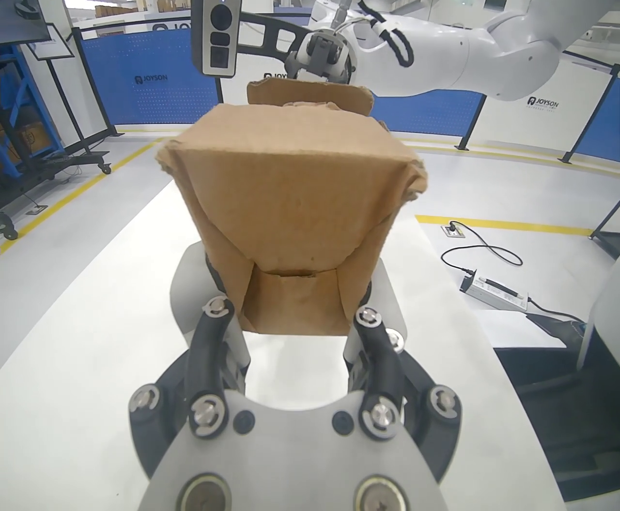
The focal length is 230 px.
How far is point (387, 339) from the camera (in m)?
0.079
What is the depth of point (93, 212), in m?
1.558
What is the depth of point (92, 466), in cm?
18.0
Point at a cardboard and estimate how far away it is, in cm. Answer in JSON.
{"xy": [296, 194], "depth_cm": 6.7}
